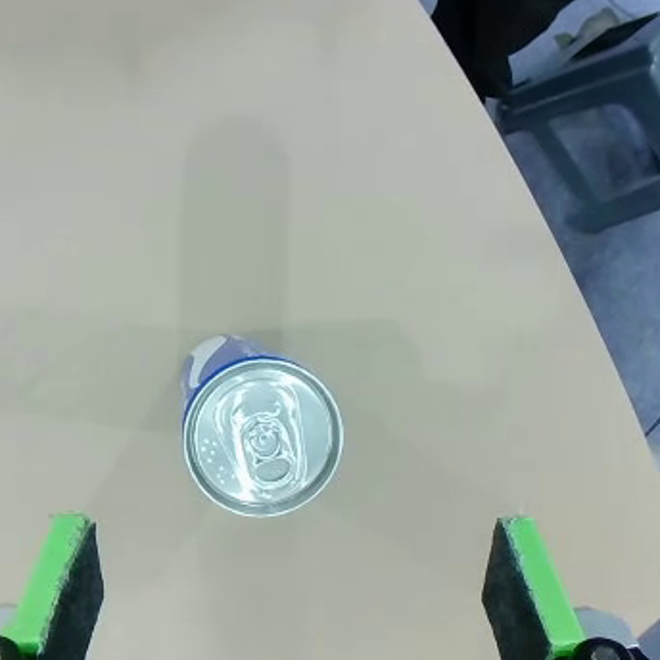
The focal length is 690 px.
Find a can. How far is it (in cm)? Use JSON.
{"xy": [261, 421], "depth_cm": 22.2}
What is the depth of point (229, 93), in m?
0.332
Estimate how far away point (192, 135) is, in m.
0.332
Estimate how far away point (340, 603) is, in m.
0.371
